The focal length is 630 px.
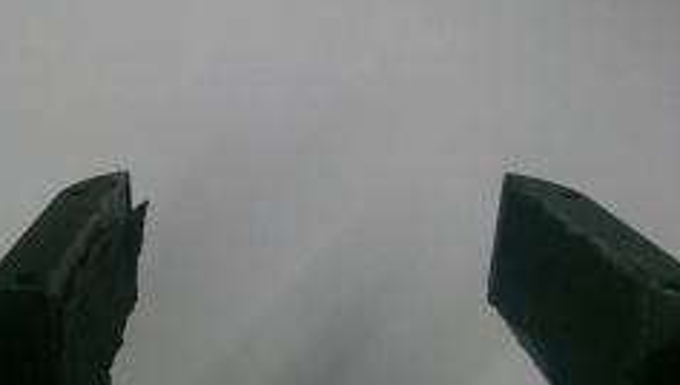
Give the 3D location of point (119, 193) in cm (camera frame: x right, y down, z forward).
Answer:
(-3.5, 0.0, 9.4)

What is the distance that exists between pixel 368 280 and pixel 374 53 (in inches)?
3.44

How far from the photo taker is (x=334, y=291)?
0.588 ft

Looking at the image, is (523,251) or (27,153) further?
(27,153)

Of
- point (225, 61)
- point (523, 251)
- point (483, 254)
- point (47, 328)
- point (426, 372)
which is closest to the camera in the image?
point (47, 328)

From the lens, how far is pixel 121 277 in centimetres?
9.5

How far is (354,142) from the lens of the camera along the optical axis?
0.675 ft

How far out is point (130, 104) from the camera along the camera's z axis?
0.202 m

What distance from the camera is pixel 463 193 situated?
0.661ft

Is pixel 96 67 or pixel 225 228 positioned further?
pixel 96 67

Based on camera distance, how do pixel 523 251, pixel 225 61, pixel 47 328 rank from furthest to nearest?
pixel 225 61
pixel 523 251
pixel 47 328

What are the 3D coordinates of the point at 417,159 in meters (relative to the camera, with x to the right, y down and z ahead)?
(0.024, -0.011, 0.206)

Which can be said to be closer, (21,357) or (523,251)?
(21,357)

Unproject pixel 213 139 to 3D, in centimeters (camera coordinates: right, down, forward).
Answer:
(-4.1, -1.7, 19.9)

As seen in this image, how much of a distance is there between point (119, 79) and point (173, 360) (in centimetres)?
10.0

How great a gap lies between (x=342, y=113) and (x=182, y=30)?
0.067 metres

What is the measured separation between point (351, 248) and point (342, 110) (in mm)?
51

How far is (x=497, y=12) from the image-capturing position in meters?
0.245

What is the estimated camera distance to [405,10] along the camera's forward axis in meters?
0.240

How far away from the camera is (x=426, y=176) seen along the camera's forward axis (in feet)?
0.665

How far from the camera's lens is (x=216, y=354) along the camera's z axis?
0.542ft

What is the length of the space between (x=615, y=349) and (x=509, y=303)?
0.081 ft

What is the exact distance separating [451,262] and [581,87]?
0.088 m
